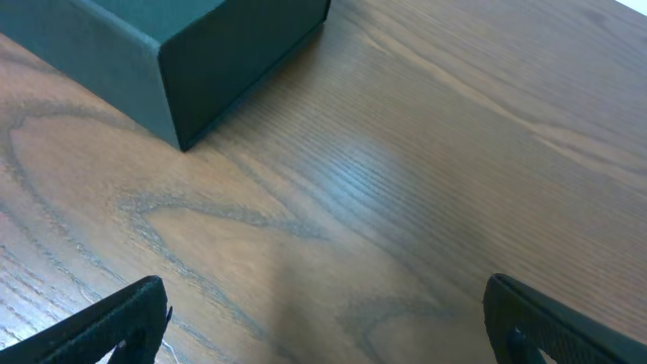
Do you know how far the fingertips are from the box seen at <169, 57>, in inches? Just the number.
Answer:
4.8
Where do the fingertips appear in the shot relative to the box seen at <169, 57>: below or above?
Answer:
below
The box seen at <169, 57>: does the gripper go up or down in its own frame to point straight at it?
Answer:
up
